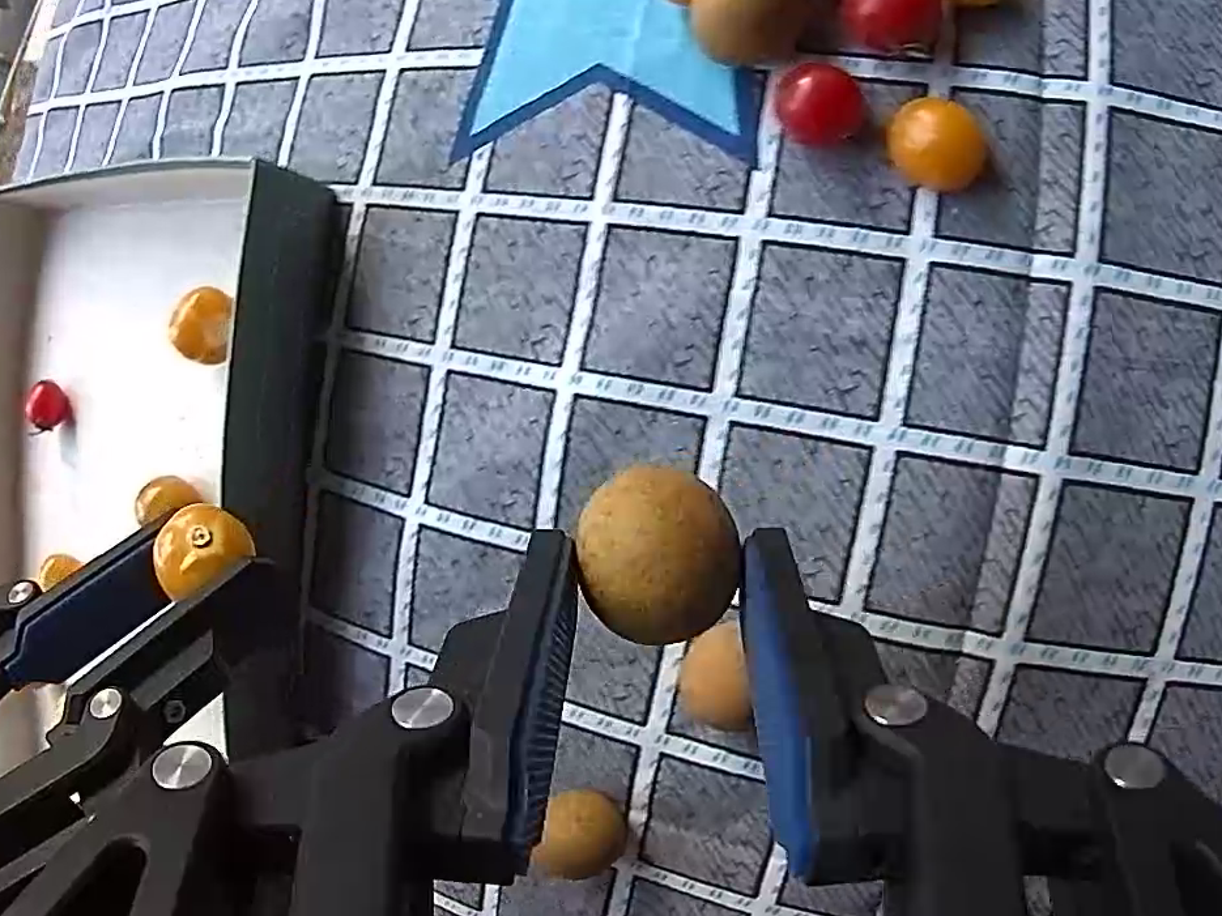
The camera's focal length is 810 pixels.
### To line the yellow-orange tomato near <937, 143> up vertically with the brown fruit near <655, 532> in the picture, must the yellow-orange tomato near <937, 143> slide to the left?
yes

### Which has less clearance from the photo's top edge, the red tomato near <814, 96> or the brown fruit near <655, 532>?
the red tomato

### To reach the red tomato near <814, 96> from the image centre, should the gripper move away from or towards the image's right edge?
towards

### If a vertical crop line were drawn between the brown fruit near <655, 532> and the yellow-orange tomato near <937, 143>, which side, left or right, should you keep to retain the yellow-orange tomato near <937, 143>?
right

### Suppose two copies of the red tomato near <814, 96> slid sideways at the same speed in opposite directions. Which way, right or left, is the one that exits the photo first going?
right

